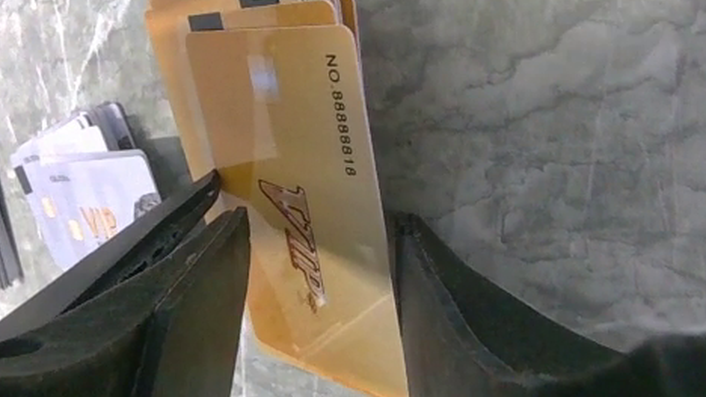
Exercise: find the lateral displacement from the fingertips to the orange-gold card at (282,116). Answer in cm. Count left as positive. 0.8
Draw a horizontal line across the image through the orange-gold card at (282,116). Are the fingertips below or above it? below
